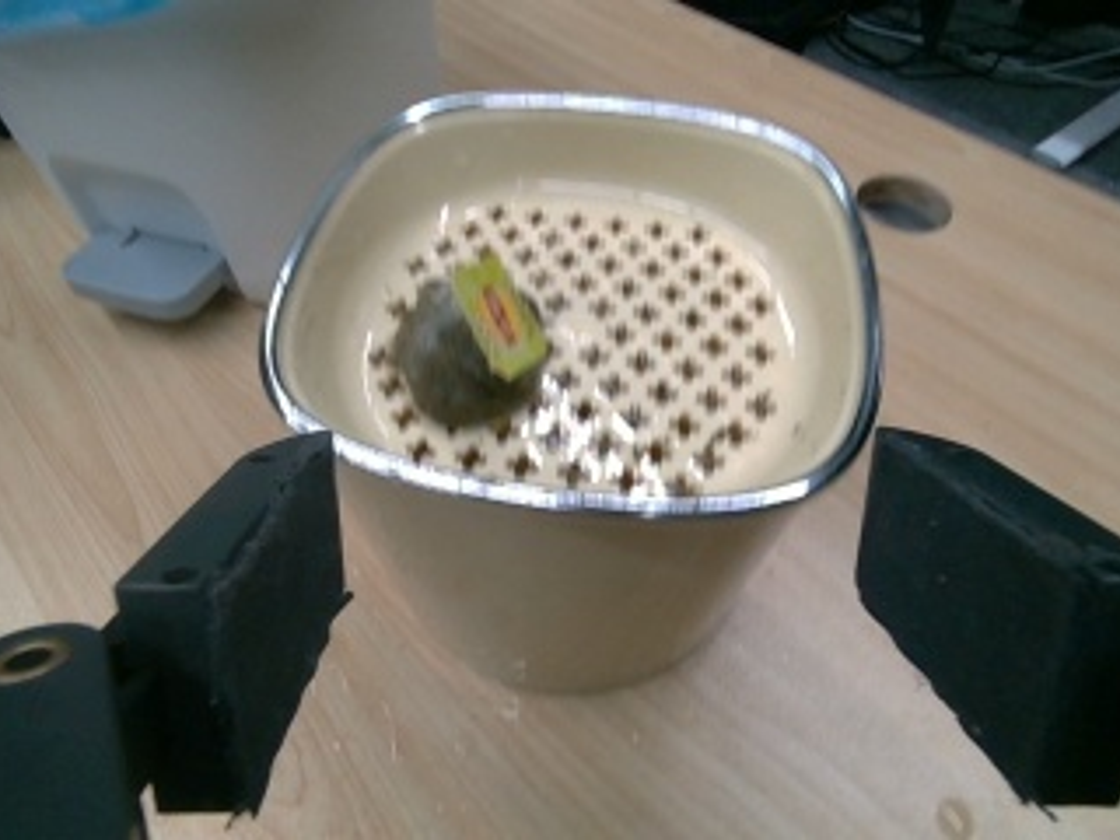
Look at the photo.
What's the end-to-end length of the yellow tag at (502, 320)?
Measured end to end, the yellow tag at (502, 320) is approximately 2.8 centimetres.
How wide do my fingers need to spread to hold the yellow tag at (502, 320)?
The yellow tag at (502, 320) has a width of 1.4 centimetres.
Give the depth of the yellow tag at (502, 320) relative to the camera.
The depth of the yellow tag at (502, 320) is 18.3 centimetres.
